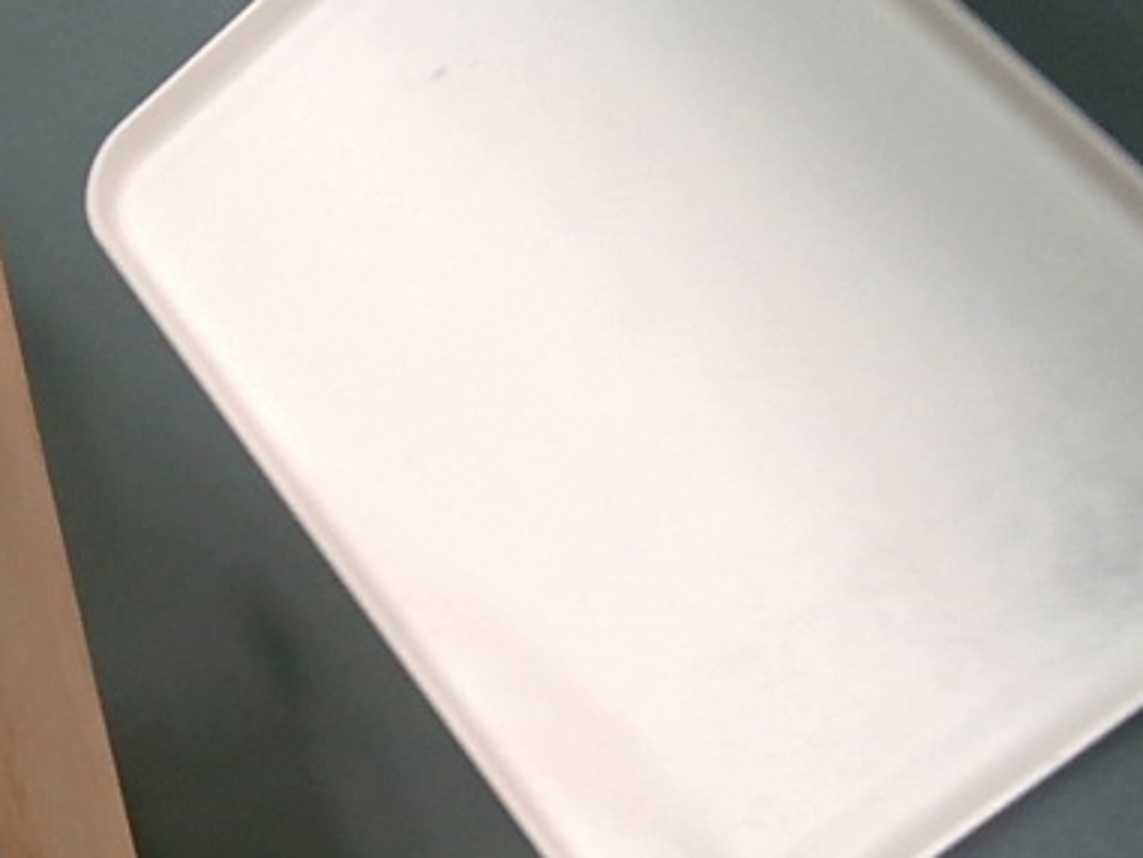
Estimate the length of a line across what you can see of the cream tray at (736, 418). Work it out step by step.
Real size ≈ 28.1 cm
Edge pixels: (354, 593), (1051, 87)
Size in pixels = √((1051 − 354)² + (593 − 87)²) = 861 px
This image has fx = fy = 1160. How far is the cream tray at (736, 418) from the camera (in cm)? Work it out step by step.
Depth = focal length × real size / size in pixels = 1160 × 28.1 / 861 = 37.9 cm
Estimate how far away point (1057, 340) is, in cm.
36.2
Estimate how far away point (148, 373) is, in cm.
44.2
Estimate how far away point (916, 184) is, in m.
0.378
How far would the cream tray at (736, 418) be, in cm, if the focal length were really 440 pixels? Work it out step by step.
Depth = focal length × real size / size in pixels = 440 × 28.1 / 861 = 14.4 cm
